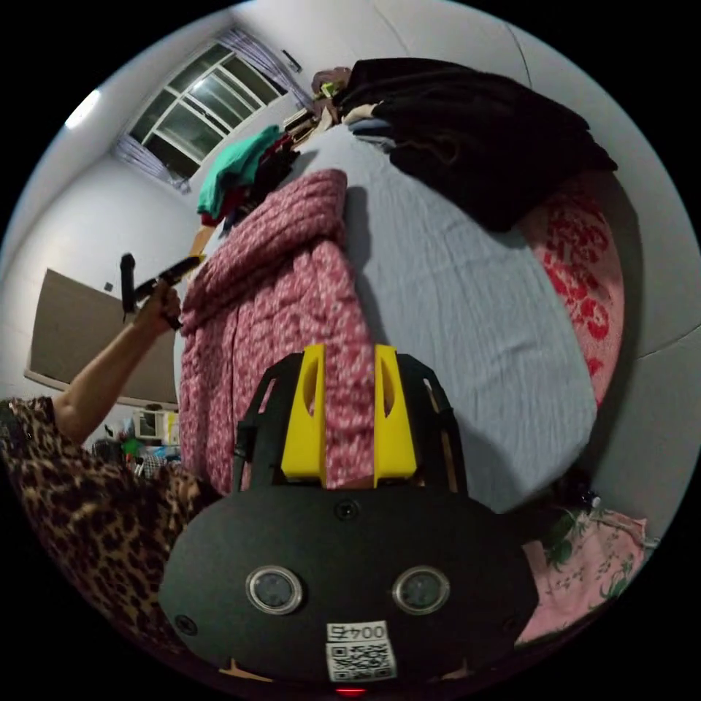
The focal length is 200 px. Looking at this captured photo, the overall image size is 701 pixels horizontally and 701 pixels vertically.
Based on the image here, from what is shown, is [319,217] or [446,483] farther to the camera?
[319,217]

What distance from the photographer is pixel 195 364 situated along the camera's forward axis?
1.227 ft

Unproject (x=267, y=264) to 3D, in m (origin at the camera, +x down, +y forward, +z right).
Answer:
(-0.152, 0.297, -0.139)

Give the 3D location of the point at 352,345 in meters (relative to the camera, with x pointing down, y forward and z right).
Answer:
(-0.013, 0.197, 0.000)

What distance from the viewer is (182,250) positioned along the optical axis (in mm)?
1956

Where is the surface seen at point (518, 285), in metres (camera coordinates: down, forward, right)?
(-0.078, 0.170, 0.180)

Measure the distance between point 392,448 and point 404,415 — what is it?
0.050 feet

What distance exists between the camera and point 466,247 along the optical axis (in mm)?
204

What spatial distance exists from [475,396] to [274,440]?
0.180 m

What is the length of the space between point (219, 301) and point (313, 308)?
9.89 inches

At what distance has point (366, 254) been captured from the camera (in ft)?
0.869

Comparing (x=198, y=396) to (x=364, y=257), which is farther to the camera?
(x=198, y=396)

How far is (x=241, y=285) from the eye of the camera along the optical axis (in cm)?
32.3

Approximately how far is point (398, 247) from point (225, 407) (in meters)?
0.355

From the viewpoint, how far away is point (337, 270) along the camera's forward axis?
8.84 inches

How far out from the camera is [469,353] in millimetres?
184

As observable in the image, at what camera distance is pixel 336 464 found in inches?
7.18

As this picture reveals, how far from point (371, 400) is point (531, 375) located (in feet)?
0.527

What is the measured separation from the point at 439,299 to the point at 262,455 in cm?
21.7

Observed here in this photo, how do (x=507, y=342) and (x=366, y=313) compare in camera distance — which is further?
(x=366, y=313)

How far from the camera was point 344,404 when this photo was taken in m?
0.190

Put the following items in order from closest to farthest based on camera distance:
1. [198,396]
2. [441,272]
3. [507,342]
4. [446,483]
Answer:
[446,483]
[507,342]
[441,272]
[198,396]

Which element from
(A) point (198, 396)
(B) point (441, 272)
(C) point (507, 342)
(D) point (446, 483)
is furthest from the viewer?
(A) point (198, 396)
